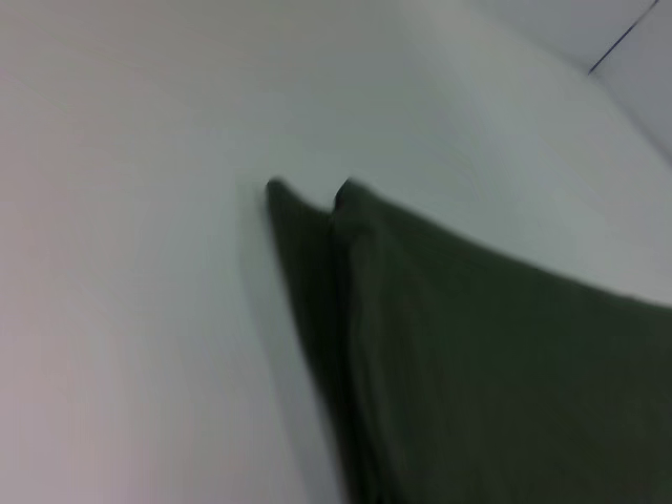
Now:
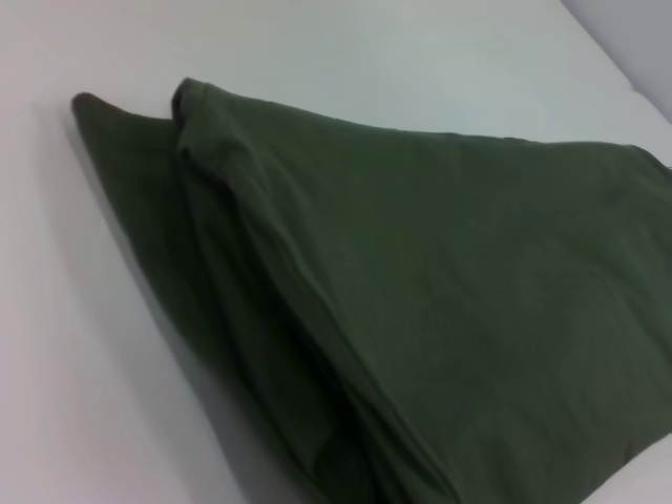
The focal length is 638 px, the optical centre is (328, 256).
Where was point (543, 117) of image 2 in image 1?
out of view
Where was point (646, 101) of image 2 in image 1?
out of view
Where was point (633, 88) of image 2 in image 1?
out of view
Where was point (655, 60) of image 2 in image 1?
out of view
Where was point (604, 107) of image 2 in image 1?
out of view
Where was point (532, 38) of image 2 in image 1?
out of view
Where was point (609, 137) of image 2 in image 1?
out of view
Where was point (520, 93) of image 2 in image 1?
out of view
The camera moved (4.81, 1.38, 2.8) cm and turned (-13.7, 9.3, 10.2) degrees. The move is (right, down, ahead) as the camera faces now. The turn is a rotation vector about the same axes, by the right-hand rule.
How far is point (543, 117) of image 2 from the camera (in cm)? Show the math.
In image 1: out of view, so can't triangulate
Depth by eye ≈ 59.0 cm
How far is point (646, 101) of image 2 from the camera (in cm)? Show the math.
In image 1: out of view, so can't triangulate
Depth by eye ≈ 85.2 cm
